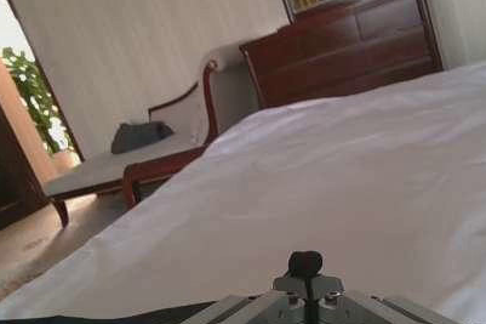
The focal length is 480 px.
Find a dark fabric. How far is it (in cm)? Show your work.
Position in the image: (132, 136)
Endpoints: (113, 141), (165, 124)
Size in the image = √((165 − 113)² + (141 − 124)²) = 55 px
Real size ≈ 43.7 cm
Depth = focal length × real size ÷ size in the image = 480 × 43.7 ÷ 55 = 381.4 cm
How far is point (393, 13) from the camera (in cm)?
266.6
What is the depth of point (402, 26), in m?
2.67
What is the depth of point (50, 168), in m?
5.02
